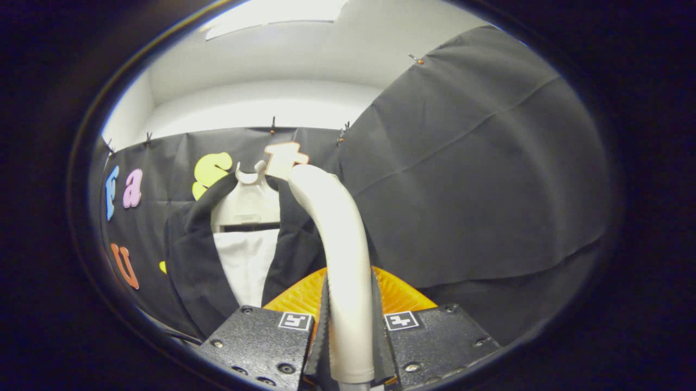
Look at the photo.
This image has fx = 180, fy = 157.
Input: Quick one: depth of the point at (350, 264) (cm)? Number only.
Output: 10.2
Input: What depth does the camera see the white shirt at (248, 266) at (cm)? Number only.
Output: 20.8
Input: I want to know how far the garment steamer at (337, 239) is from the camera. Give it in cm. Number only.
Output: 11.0
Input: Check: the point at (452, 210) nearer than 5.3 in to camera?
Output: no
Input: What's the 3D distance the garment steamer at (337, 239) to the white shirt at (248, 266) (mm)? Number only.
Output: 197
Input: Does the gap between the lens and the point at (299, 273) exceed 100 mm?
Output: yes
